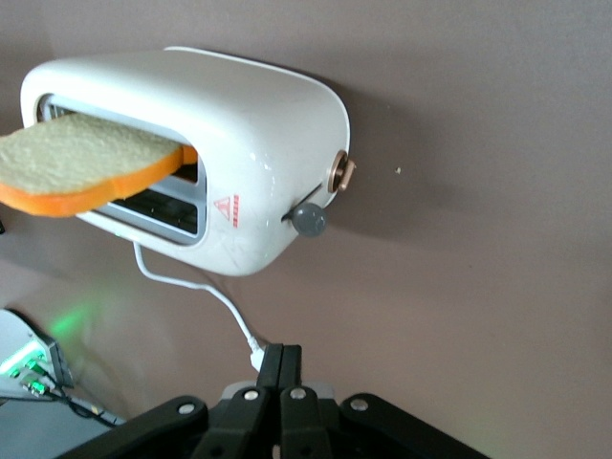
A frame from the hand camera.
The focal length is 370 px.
Seen from the camera, the spot at pixel (157, 172) lies at a depth of 23.8 centimetres.
The camera is separated from the spot at pixel (70, 77) by 24.6 centimetres.
The scene depth at the spot at pixel (589, 315) is 34.2 centimetres.
In camera coordinates, the spot at pixel (185, 56) has a depth of 32.8 centimetres.
Of the two, the spot at pixel (99, 364) and the spot at pixel (305, 249), the one nearest the camera is the spot at pixel (305, 249).
The z-distance from the camera to the spot at pixel (404, 142) is 33.7 centimetres.
